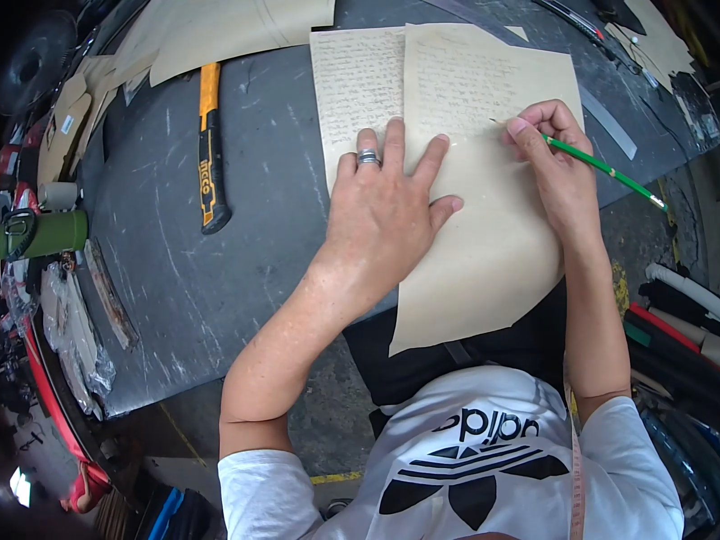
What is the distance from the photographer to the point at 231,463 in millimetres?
215

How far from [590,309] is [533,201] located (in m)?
0.132

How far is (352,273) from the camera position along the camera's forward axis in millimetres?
194

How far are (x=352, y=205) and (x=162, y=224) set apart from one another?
32.4 centimetres

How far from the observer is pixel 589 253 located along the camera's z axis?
18.9 cm

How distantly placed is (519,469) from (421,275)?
0.231 m

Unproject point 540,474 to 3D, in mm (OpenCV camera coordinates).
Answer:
(167, 189, 163)

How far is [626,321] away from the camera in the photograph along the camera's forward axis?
937 mm

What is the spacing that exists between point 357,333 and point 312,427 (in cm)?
114.4

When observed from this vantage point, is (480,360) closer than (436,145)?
No

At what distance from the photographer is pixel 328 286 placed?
19.8 cm

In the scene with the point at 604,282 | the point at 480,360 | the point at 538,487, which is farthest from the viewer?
the point at 480,360

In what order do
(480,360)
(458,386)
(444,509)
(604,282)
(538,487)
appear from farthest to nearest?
(480,360)
(458,386)
(604,282)
(444,509)
(538,487)

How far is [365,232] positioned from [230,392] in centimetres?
23.3

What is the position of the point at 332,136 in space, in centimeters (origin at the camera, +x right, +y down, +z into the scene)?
(-3.1, -14.6, 27.6)

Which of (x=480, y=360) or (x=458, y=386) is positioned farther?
(x=480, y=360)

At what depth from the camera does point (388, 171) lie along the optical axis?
22.6cm

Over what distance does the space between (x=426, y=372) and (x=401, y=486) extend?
25.4 cm

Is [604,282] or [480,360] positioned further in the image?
[480,360]

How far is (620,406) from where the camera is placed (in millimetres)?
175

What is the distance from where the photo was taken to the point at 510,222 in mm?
252

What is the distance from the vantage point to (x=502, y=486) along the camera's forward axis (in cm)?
17.1

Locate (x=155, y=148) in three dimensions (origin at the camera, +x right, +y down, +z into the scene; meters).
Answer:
(-0.339, -0.203, 0.333)
